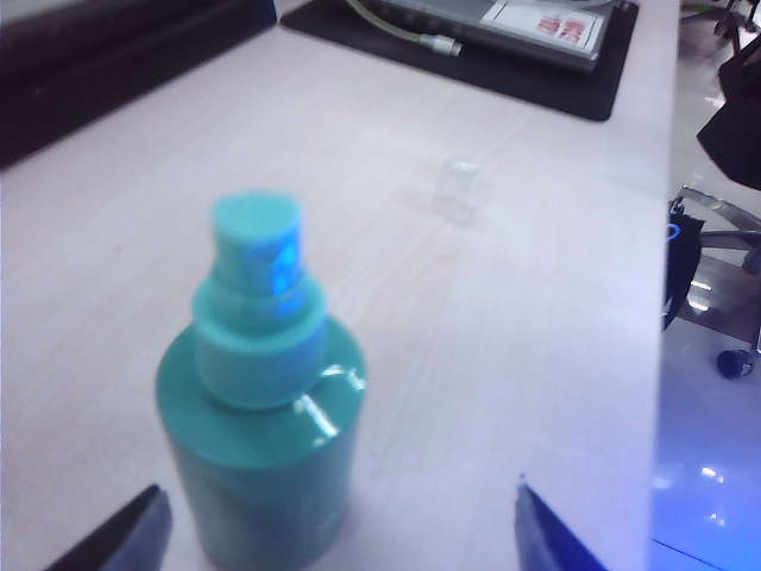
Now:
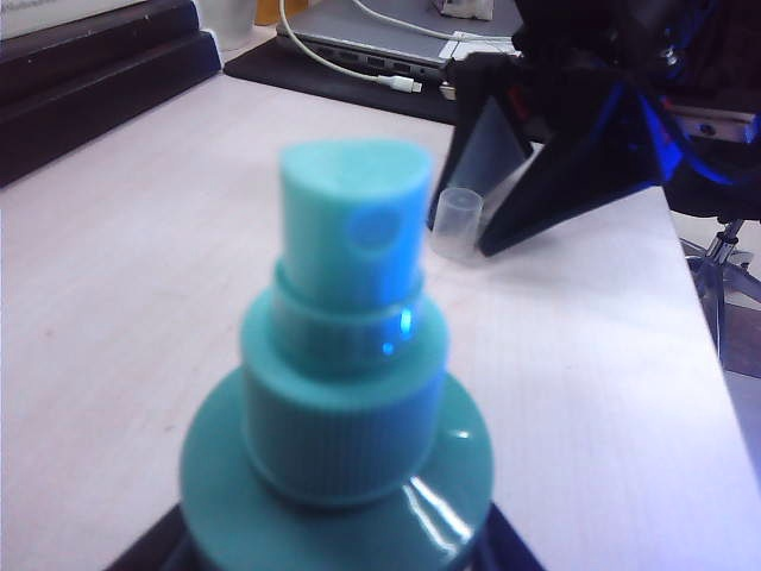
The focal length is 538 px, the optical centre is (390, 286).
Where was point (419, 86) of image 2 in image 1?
[457, 50]
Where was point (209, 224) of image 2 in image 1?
[249, 169]
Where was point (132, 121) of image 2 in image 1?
[195, 70]
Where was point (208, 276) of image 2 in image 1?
hidden
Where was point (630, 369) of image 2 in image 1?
[580, 326]
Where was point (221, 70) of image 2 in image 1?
[277, 21]
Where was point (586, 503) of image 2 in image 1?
[508, 422]
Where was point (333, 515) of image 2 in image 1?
moved
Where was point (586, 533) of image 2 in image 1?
[501, 442]
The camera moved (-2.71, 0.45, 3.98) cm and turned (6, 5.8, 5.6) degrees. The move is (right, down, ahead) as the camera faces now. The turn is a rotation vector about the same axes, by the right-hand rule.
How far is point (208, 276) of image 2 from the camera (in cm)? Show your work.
In image 1: hidden, so can't triangulate
Depth by eye ≈ 21.1 cm
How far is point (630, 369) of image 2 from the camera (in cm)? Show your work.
In image 1: (580, 326)
Lens distortion: small
With the camera's turn undone = (580, 326) rotated by (-6, -5.8, -5.6) degrees = (528, 365)
Parallax in x = 528 − 630 = -102 px
Pixels from centre = 528 − 390 = 138 px
Depth = (focal length × move right − pixels from centre × move ahead) ÷ parallax = (538 × (-2.71) − 138 × 3.98) ÷ (-102) = (-1457.98 − 549.24) ÷ (-102) = -2007.22 ÷ (-102) = 19.7 cm
